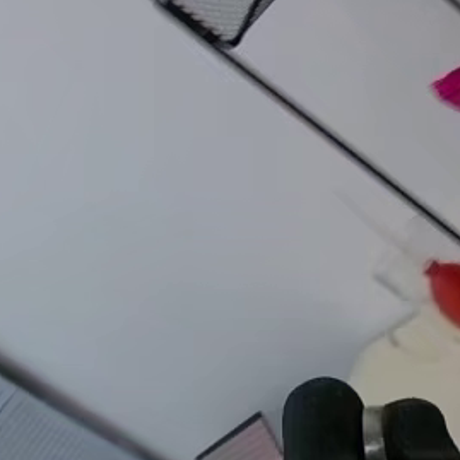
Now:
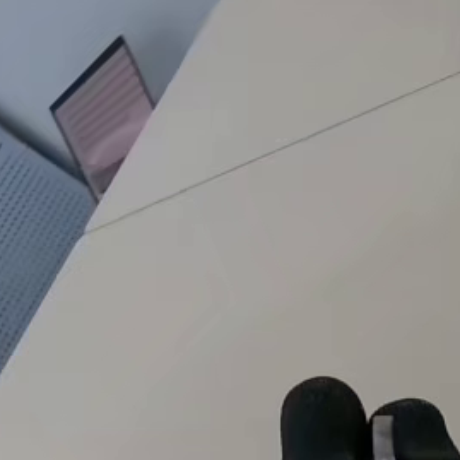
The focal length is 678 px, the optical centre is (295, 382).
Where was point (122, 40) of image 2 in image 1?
[260, 414]
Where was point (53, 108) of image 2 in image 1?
[199, 458]
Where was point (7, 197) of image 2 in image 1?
out of view
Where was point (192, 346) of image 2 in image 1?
out of view
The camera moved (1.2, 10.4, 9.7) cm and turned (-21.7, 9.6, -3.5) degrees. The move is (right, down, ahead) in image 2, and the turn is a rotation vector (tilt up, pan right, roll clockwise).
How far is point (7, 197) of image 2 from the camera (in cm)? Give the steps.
Match in image 1: out of view, so can't triangulate
Depth by eye ≈ 137.5 cm
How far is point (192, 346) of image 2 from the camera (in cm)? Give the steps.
Match in image 1: out of view, so can't triangulate
Depth by eye ≈ 33.9 cm
